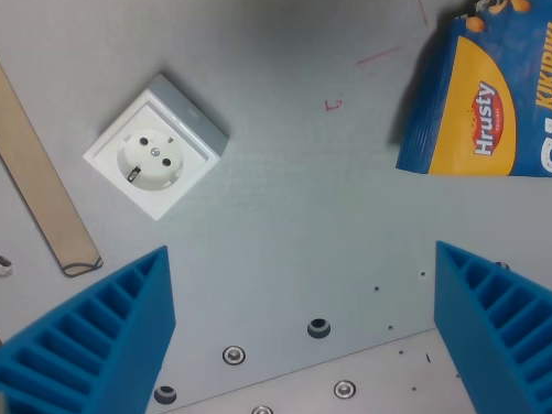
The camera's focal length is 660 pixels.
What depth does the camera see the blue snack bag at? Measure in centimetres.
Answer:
33
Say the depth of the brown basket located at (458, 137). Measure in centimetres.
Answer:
not in frame
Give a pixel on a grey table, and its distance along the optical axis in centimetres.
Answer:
(304, 193), 37 centimeters
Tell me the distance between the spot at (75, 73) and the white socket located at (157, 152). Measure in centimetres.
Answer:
6
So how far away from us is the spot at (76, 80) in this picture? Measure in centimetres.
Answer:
34
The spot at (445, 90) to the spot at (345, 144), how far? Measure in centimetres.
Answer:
6
